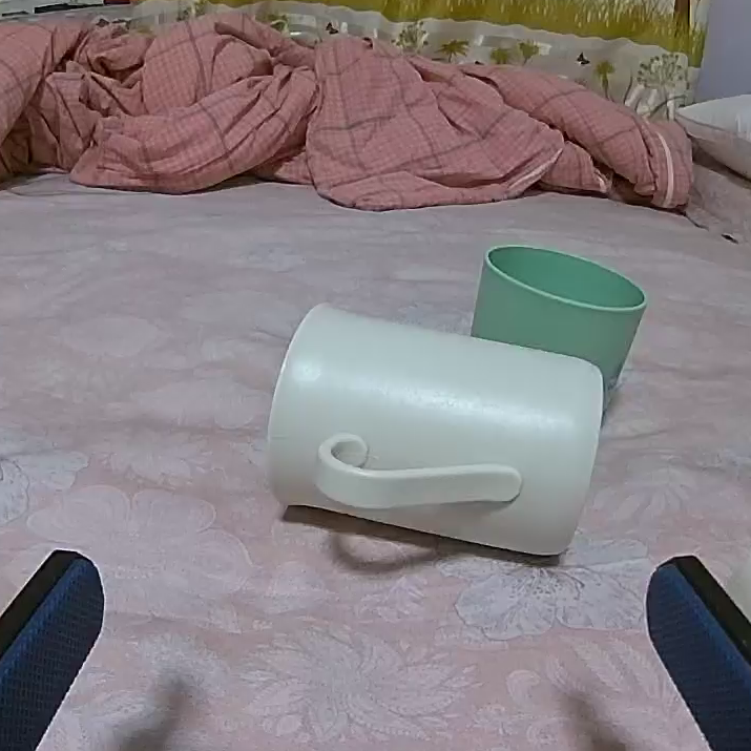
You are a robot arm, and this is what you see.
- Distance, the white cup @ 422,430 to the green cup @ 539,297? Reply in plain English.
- approx 120 mm
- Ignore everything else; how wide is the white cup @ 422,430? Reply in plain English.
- Something like 70 mm.
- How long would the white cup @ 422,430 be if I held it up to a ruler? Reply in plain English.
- 109 mm, roughly.
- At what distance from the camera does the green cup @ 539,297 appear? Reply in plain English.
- Its depth is about 299 mm.
